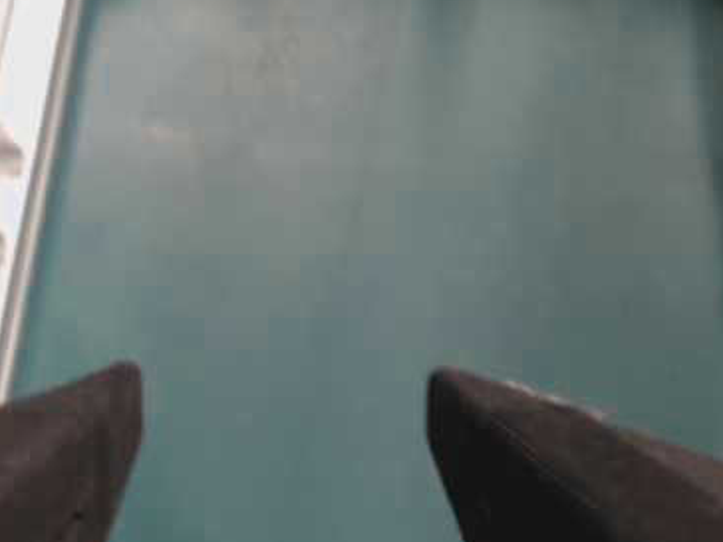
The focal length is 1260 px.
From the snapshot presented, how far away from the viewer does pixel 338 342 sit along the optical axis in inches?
14.63

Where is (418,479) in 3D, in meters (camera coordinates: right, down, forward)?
(0.016, 0.058, 0.349)

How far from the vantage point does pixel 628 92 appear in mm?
434

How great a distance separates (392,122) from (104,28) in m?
0.105

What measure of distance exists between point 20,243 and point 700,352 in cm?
20.1

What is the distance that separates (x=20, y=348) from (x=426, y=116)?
0.154 m

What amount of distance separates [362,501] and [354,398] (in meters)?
0.032

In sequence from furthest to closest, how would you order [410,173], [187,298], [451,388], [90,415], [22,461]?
[410,173], [187,298], [451,388], [90,415], [22,461]

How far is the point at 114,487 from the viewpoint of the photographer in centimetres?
14.6

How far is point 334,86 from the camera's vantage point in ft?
1.398

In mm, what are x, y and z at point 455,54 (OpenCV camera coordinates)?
(32, -73, 438)

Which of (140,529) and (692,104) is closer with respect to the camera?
(140,529)

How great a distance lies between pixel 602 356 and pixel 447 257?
5.5 centimetres

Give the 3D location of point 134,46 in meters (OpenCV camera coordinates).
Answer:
(-0.077, -0.076, 0.429)

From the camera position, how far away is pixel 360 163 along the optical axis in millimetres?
409

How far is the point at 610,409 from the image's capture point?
0.366 metres

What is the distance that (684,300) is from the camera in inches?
15.34

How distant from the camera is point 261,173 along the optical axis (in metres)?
0.404

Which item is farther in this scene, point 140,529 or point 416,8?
point 416,8

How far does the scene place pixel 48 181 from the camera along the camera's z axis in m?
0.386

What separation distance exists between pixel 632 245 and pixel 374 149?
0.086 m

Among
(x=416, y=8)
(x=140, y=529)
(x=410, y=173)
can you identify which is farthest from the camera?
(x=416, y=8)
